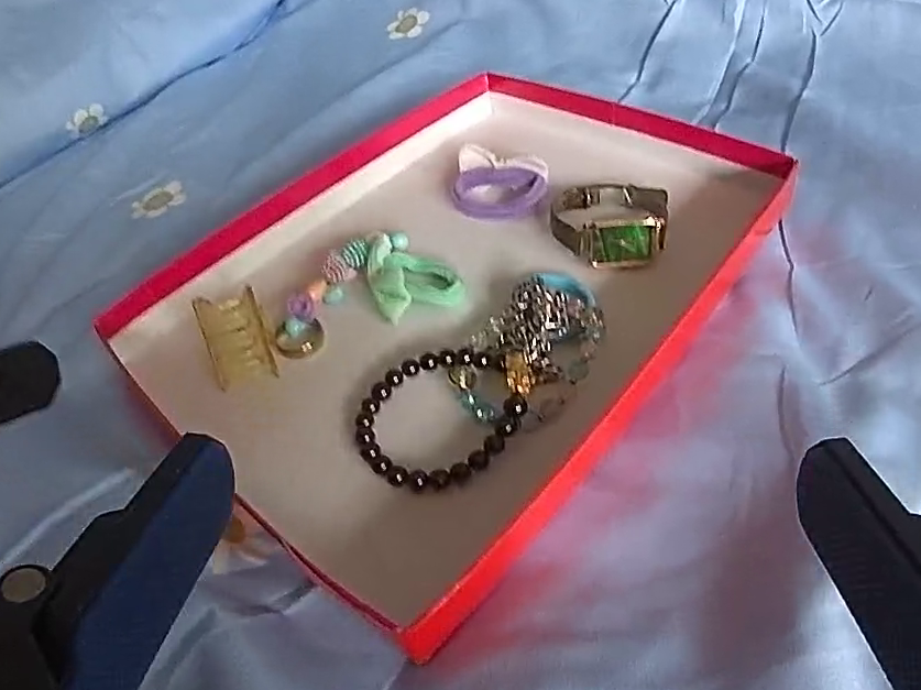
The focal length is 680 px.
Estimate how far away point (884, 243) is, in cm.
30.5
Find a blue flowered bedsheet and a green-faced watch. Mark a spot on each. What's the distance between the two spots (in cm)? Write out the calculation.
Blue flowered bedsheet: pixel (29, 8), depth ≈ 55.8 cm
Green-faced watch: pixel (621, 241), depth ≈ 30.0 cm
Gap across the image ≈ 61.8 cm
Depth gap = 55.8 - 30.0 = 25.8 cm
Straight-line distance = √(gap across the image² + depth gap²) = √(61.8² + 25.8²) = 67.0 cm
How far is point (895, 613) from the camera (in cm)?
6.9
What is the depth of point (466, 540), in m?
0.202
